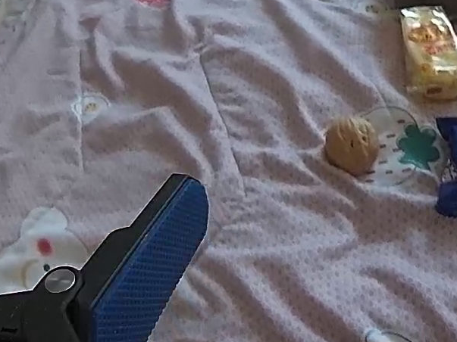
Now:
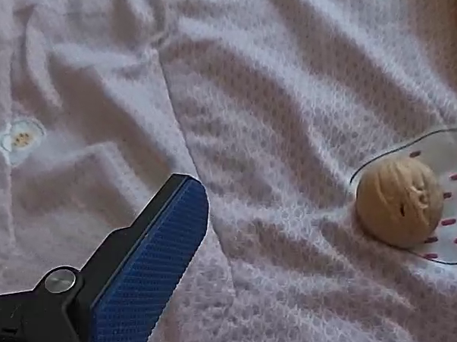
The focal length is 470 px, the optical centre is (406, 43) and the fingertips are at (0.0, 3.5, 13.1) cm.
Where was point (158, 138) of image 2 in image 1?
[201, 103]
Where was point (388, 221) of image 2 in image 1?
[343, 151]
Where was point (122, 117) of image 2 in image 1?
[175, 90]
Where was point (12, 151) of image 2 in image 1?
[83, 114]
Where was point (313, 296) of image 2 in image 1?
[294, 196]
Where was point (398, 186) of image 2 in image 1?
[350, 129]
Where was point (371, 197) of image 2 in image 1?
[334, 137]
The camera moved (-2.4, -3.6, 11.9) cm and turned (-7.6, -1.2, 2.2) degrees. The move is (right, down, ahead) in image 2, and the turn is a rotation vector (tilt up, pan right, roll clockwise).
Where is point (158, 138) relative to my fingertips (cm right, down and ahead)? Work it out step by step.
Match in image 1: (201, 103)
Lens distortion: large, but it has little effect on this depth
Without the rotation = (201, 103) rotated by (7.6, 1.2, -2.2) degrees = (216, 48)
Disparity in y = 48 - 138 = -90 px
Pixels from centre = 48 - 43 = 5 px
Depth = (focal length * move down - pixels from centre * move ahead) / disparity = (470 * (-3.6) - 5 * 11.9) / (-90) = (-1692 - 59.5) / (-90) = -1751.5 / (-90) = 19.5 cm
Right of the camera ≈ -11.7 cm
Down from the camera ≈ 4.4 cm
Offset = (right, down, depth) - fingertips = (-11.7, 4.4, 19.5) - (0.0, 3.5, 13.1) = (-11.7, 0.9, 6.4) cm
Is that point where the fingertips would close? no
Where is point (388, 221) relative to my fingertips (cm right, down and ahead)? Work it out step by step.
Match in image 1: (343, 151)
Lens distortion: large, but it has little effect on this depth
Without the rotation = (343, 151) rotated by (7.6, 1.2, -2.2) degrees = (357, 89)
Disparity in y = 89 - 221 = -132 px
Pixels from centre = 89 - 43 = 46 px
Depth = (focal length * move down - pixels from centre * move ahead) / disparity = (470 * (-3.6) - 46 * 11.9) / (-132) = (-1692 - 547.4) / (-132) = -2239.4 / (-132) = 17.0 cm
Right of the camera ≈ -0.7 cm
Down from the camera ≈ 6.8 cm
Offset = (right, down, depth) - fingertips = (-0.7, 6.8, 17.0) - (0.0, 3.5, 13.1) = (-0.7, 3.3, 3.9) cm
Is that point where the fingertips would close? no
